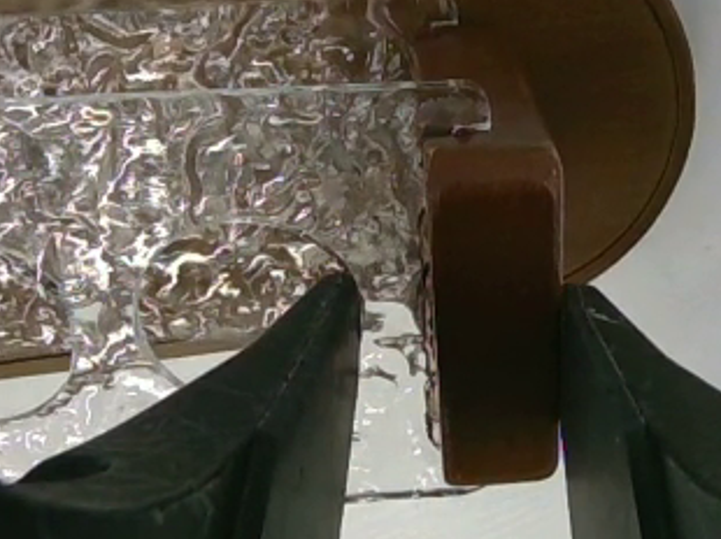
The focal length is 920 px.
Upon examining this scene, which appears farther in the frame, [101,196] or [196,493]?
[101,196]

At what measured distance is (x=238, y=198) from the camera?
18.6 cm

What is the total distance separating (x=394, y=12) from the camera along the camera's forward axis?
7.42 inches

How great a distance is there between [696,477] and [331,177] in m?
0.120

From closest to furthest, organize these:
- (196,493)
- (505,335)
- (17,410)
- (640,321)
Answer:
(196,493) → (505,335) → (17,410) → (640,321)

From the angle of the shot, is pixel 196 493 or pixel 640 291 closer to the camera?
pixel 196 493

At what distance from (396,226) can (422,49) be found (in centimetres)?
3.6

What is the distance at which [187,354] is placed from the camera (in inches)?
8.02

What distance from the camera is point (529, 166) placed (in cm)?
12.9

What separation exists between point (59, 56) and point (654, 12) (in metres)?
0.126

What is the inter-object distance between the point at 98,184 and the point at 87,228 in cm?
1.0

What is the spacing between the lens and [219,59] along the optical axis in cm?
19.2

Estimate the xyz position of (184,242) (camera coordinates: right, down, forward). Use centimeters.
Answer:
(-3.5, -0.6, 19.2)

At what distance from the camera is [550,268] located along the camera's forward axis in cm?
13.3

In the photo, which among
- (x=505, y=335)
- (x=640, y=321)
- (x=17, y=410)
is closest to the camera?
(x=505, y=335)

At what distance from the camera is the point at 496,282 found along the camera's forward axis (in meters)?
0.134

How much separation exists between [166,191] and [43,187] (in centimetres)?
2.5

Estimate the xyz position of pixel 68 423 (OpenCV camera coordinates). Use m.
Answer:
(-0.065, 0.034, 0.218)

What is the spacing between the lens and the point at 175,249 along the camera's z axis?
0.635 ft

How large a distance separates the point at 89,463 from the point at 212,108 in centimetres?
11.2

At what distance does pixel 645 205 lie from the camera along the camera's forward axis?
21.0cm

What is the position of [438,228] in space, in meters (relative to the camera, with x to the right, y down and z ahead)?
(0.011, -0.006, 0.131)

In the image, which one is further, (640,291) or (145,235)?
(640,291)
